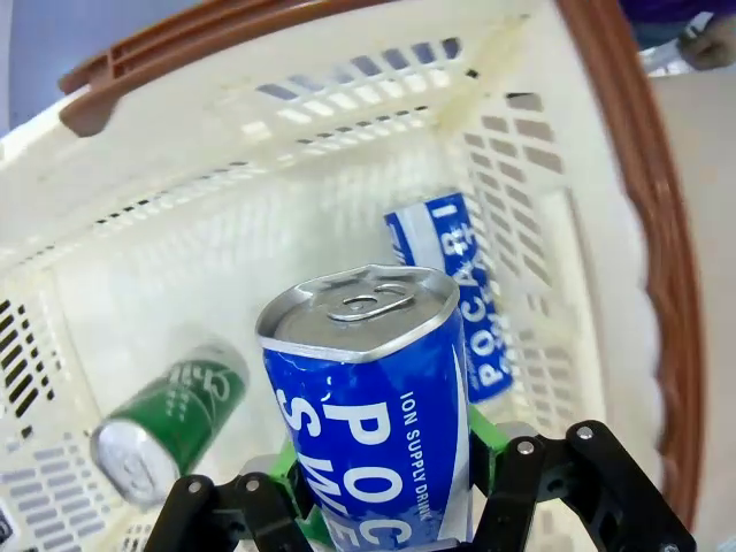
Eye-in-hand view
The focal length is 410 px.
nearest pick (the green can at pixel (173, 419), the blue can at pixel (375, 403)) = The blue can.
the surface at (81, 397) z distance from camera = 28.6 cm.
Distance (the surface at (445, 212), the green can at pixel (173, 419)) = 18.7 cm.
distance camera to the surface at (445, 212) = 23.5 cm.
